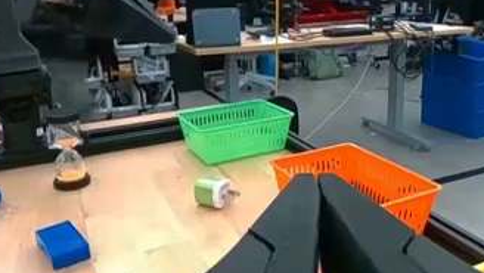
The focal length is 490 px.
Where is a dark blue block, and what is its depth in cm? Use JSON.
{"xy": [64, 245], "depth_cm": 45.1}
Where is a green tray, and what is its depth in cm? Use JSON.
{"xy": [233, 130], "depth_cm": 67.8}
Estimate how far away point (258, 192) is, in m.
0.589
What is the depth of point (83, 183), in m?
0.619
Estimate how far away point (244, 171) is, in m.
0.652
